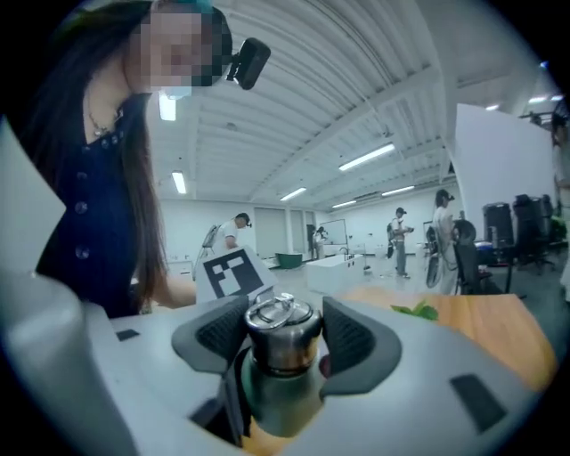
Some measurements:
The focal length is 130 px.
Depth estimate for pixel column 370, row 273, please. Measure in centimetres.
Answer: 320.4 cm.
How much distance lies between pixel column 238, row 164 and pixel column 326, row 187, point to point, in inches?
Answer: approx 108.0 in
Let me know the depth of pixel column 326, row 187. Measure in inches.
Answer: Estimated at 162.0 in.
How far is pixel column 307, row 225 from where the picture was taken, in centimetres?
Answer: I'd estimate 494.5 cm.
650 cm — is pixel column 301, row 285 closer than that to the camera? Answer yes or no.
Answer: yes
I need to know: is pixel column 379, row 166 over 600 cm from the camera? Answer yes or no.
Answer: no
